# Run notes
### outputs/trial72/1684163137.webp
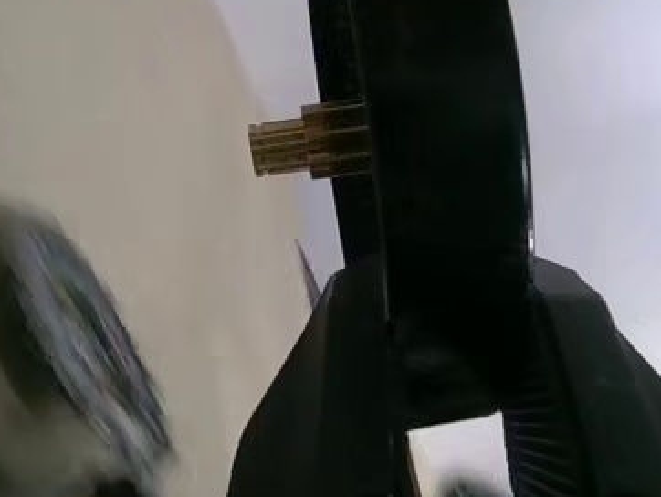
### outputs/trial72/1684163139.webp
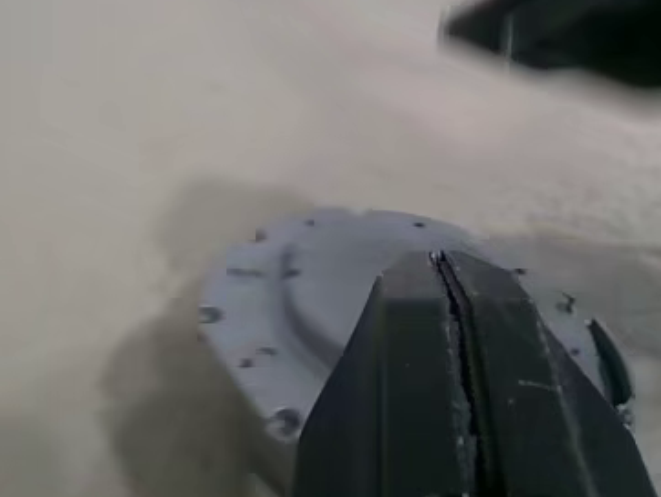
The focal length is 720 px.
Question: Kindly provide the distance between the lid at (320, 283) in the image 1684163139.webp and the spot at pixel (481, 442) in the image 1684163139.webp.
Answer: Around 9.8cm

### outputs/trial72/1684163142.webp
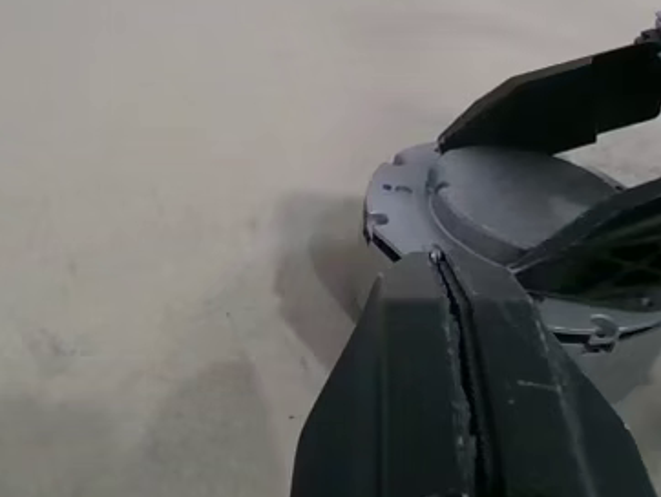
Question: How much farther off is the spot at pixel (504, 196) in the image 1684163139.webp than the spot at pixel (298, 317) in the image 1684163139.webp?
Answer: Around 15.8cm

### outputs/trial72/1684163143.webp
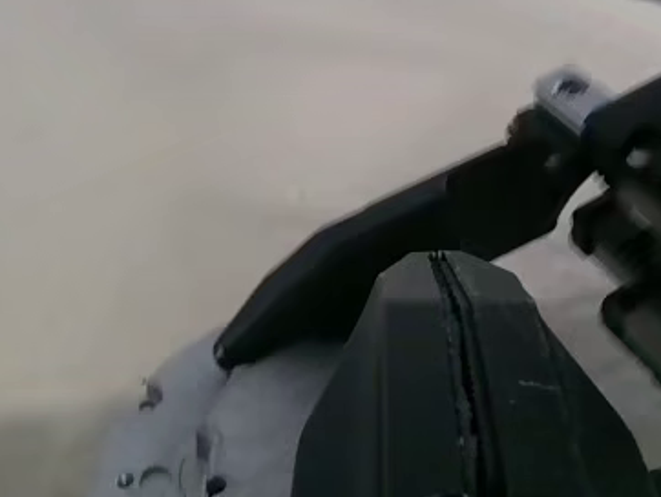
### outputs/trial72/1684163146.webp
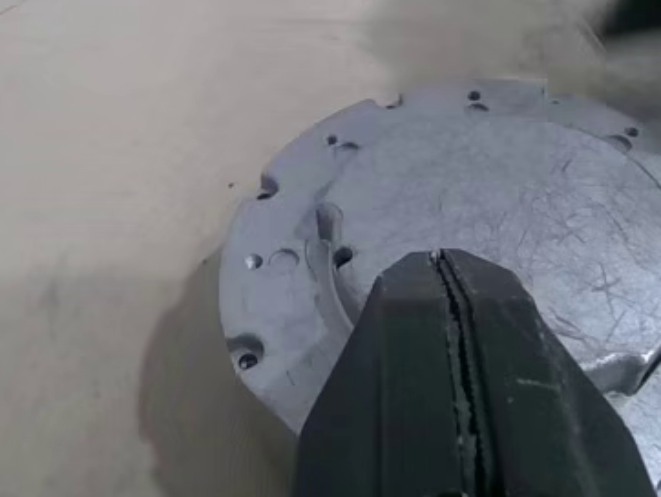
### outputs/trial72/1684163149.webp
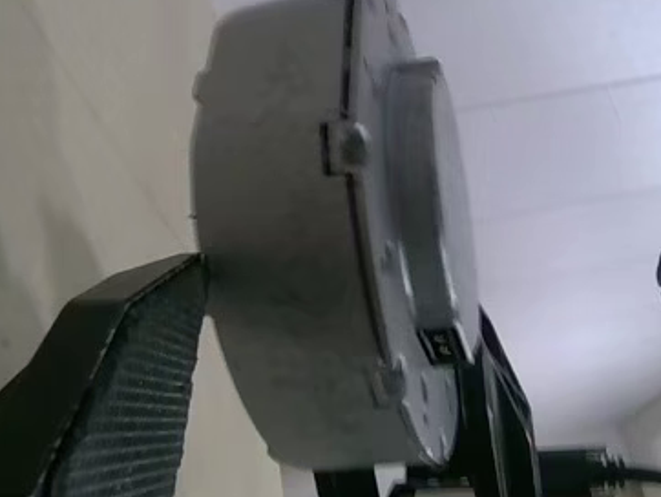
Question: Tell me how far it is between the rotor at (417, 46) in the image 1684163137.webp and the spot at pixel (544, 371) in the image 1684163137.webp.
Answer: Around 3.5cm

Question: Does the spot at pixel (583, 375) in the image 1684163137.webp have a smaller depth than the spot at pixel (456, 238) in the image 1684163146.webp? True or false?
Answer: True

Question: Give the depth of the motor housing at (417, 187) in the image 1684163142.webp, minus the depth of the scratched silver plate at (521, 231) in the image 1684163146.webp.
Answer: 6.8cm

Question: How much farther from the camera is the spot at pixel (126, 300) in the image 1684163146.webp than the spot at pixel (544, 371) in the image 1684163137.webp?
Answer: 9.9cm

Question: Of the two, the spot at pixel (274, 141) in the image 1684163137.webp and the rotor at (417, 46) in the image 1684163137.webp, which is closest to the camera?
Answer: The rotor at (417, 46) in the image 1684163137.webp

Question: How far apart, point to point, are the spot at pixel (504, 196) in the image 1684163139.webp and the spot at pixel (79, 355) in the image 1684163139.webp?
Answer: Around 18.9cm

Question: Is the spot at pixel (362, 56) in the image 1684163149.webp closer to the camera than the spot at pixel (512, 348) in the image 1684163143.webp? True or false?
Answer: False

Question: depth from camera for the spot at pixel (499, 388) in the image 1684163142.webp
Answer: Around 6.5cm

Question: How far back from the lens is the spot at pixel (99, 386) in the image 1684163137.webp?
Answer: Around 22.4cm

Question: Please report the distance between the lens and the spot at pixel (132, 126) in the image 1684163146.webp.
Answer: Around 20.8cm

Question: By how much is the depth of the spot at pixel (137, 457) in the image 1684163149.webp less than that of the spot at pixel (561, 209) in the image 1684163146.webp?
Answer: 4.7cm

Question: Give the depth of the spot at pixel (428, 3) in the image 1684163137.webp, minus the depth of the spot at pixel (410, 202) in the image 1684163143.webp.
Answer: -6.9cm

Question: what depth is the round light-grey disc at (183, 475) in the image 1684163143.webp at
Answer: Around 12.5cm

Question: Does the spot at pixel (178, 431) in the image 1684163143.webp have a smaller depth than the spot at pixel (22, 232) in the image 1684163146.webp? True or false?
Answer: True

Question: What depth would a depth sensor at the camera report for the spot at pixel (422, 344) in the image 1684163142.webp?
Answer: Around 7.1cm

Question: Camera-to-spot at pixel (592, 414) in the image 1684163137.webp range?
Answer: Around 6.4cm

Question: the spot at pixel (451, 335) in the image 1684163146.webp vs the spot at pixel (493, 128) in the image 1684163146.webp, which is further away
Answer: The spot at pixel (493, 128) in the image 1684163146.webp

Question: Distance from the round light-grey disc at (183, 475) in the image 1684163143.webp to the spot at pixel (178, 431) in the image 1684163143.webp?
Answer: Around 0.9cm

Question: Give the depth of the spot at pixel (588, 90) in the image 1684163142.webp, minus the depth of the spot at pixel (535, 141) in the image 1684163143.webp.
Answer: 5.7cm

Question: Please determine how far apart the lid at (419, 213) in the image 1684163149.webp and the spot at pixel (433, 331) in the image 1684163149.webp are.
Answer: Around 2.1cm

